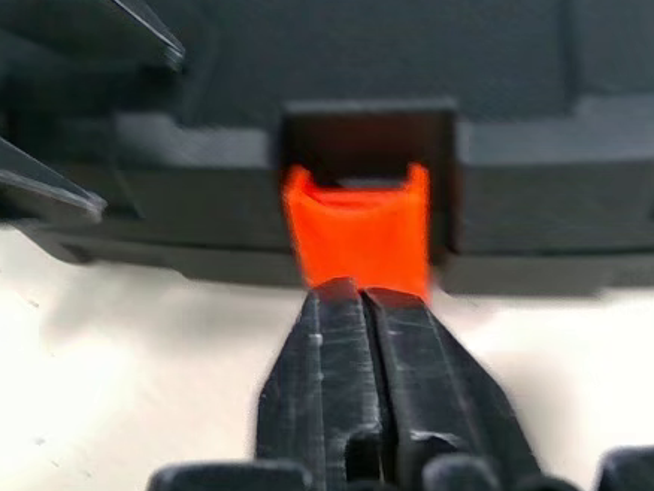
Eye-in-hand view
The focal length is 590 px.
**From the viewpoint of this shot, is the orange latch at x=357, y=229 under 60 millimeters away? Answer yes or no.**
no

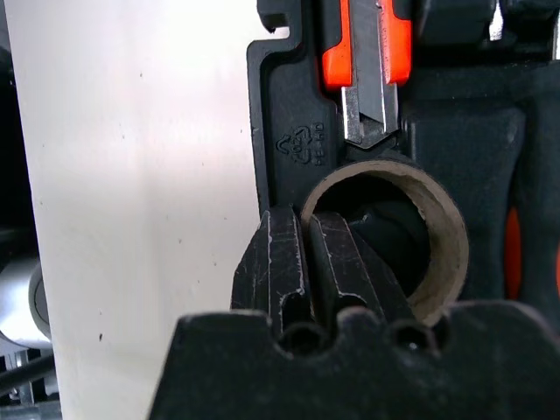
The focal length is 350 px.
**From the viewpoint of this shot, is the point at x=163, y=64 under 240 millimeters away? Answer yes or no.**
yes

